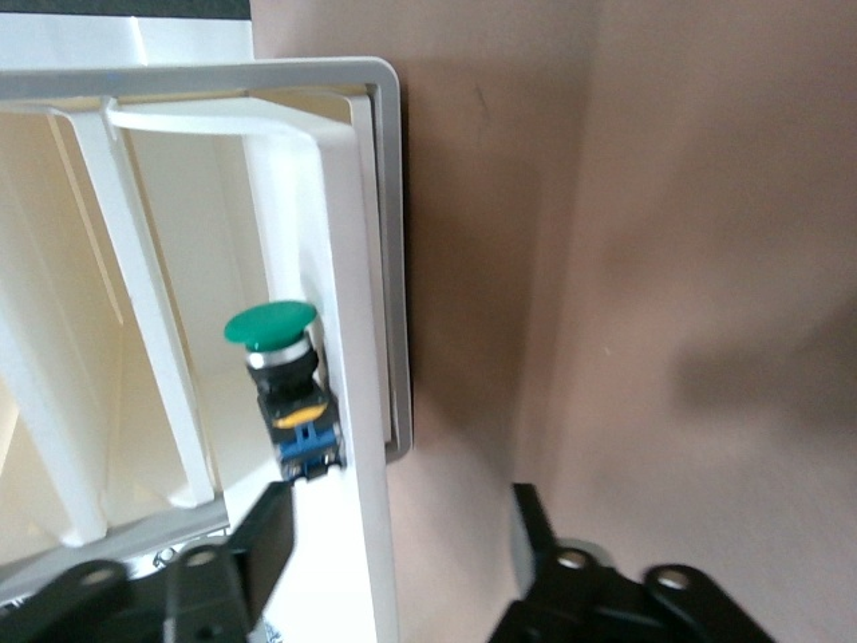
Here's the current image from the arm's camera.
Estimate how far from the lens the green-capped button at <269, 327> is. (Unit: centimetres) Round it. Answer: 20 centimetres
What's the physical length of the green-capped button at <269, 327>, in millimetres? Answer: 35 millimetres
